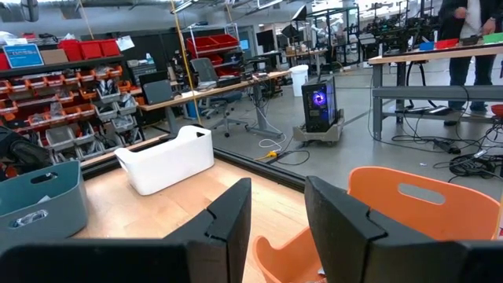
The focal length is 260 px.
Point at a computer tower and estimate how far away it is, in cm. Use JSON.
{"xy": [318, 90], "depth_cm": 257.8}
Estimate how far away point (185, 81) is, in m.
3.394
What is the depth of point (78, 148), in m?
2.343
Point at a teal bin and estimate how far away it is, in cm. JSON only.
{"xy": [49, 216], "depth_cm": 40.1}
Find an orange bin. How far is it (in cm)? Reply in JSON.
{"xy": [458, 219], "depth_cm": 25.3}
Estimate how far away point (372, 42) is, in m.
4.619
